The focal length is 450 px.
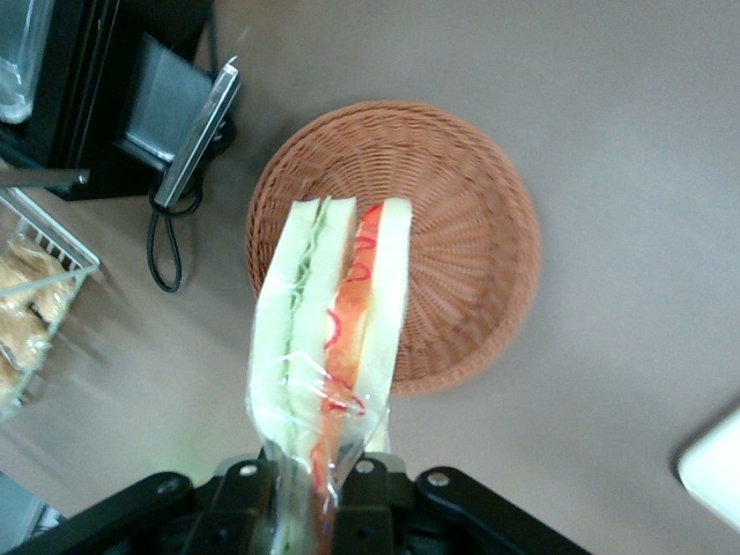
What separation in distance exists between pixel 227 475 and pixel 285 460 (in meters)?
0.02

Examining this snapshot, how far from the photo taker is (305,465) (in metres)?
0.13

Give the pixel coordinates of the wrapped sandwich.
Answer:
[330,318]

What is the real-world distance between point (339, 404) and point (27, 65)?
462mm

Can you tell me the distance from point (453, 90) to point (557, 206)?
0.15 m

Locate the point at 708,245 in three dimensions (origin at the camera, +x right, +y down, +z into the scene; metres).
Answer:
(0.315, -0.035, 0.418)

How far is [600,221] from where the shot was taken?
435mm

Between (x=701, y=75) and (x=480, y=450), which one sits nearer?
(x=701, y=75)

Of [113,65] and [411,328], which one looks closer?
[113,65]

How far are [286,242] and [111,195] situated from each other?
0.39m

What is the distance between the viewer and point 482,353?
0.44 metres

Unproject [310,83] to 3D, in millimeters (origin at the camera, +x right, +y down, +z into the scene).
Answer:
(-65, -208, 467)

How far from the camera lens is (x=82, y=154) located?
0.41 metres

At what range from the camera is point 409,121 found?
1.343 ft

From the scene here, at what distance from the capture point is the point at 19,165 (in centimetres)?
41.3

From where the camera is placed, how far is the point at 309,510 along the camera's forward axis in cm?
12.0

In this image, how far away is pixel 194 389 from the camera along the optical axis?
60.2 cm

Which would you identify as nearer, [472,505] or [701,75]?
[472,505]
